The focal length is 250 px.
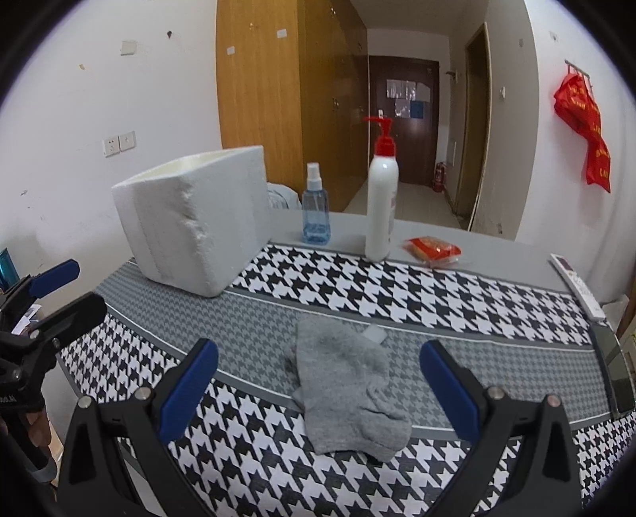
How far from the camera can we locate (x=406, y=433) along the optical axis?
0.435 feet

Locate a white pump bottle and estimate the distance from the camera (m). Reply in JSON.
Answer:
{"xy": [382, 199], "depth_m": 0.292}

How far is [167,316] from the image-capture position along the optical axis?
0.262 metres

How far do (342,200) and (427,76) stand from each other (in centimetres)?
247.4

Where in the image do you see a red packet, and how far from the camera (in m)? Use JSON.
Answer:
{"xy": [433, 249], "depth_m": 0.328}

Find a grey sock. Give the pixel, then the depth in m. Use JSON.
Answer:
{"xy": [346, 382], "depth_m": 0.184}

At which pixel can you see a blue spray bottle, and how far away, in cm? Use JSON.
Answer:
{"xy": [316, 207], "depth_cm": 36.4}

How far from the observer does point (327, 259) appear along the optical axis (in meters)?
0.355

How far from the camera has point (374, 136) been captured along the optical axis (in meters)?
3.213

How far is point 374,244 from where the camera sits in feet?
1.080

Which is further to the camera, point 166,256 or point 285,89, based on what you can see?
point 285,89

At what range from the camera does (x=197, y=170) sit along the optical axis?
215mm

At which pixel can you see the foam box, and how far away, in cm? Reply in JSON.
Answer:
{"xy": [195, 223], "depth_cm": 23.3}

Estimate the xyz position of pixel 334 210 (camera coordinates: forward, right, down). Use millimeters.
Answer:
(2138, 148, -543)

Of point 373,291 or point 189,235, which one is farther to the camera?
point 373,291

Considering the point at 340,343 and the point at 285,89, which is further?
the point at 285,89

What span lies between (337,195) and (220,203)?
1.962 metres

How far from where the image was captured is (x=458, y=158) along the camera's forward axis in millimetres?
2290

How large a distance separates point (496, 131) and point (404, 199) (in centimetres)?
166.6

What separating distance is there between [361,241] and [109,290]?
44.9cm

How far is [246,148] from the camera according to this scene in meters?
0.303

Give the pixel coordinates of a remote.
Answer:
(576, 286)

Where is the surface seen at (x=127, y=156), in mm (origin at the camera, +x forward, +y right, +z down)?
(787, -898, -540)
